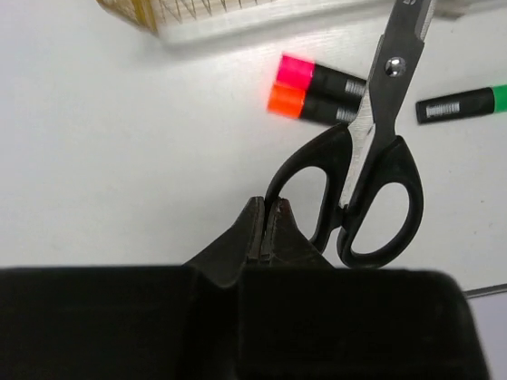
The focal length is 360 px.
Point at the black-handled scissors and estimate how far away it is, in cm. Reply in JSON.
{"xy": [361, 155], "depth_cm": 13.4}
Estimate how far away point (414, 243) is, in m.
0.39
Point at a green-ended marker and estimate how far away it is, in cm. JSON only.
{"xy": [486, 101], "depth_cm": 34.7}
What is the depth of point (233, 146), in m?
0.36
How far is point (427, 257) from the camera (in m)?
0.39
